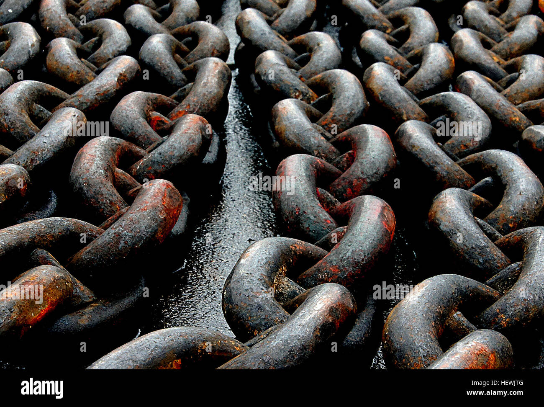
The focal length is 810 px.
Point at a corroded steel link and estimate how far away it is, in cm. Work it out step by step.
Pixel: (174, 350)
Edges: (87, 368), (245, 345)
Span in the image = √((245 - 87)² + (368 - 345)²) = 160 px
Real span ≈ 20.0 cm
Depth = focal length × real span / span in the image = 810 × 20.0 / 160 = 101.2 cm
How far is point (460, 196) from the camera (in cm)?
133.1
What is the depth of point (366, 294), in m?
1.217
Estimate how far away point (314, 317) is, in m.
1.042
